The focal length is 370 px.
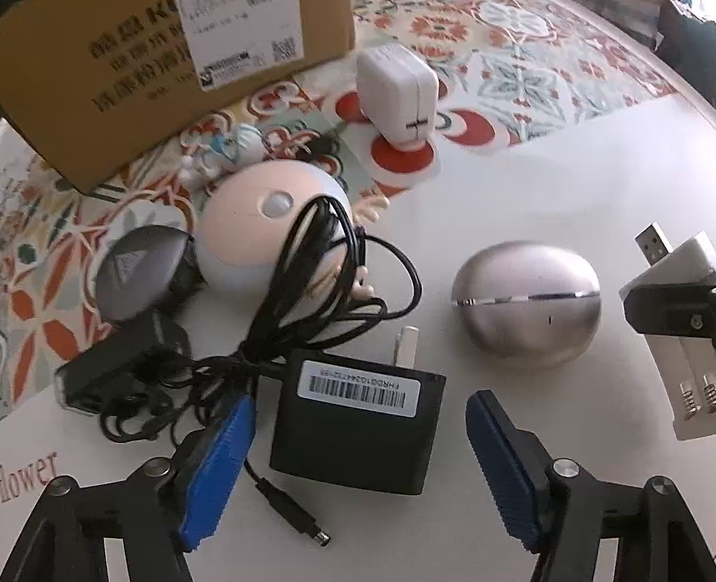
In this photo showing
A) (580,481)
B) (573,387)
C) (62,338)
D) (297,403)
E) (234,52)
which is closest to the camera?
(580,481)

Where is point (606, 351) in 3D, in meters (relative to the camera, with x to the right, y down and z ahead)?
(0.112, 0.026, 0.136)

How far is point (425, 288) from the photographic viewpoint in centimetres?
15.6

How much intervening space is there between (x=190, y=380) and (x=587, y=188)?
0.225 metres

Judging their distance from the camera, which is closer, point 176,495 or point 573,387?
point 176,495

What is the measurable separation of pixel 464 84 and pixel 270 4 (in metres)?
0.138

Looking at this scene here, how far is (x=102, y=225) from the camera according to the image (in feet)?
0.643

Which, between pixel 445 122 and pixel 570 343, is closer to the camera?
pixel 570 343

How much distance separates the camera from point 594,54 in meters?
0.232

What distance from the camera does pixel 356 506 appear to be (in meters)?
0.123

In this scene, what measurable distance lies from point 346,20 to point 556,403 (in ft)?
0.865

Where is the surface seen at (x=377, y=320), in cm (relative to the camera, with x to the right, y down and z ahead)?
(0.7, 1.1, 13.5)

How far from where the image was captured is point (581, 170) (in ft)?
0.577

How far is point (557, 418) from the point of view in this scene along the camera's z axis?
0.419ft

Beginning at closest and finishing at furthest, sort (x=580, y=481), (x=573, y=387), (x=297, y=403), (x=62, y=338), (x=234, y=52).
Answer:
(x=580, y=481) < (x=297, y=403) < (x=573, y=387) < (x=62, y=338) < (x=234, y=52)

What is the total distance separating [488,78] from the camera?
214 millimetres

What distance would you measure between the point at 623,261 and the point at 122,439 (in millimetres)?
248

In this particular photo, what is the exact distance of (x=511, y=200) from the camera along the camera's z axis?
6.72 inches

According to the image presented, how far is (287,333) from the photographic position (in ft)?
0.421

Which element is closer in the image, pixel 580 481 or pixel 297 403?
pixel 580 481

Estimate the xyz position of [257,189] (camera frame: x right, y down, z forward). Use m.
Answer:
(-0.042, -0.042, 0.144)

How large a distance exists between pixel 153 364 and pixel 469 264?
0.132 meters

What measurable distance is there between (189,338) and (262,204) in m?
0.071
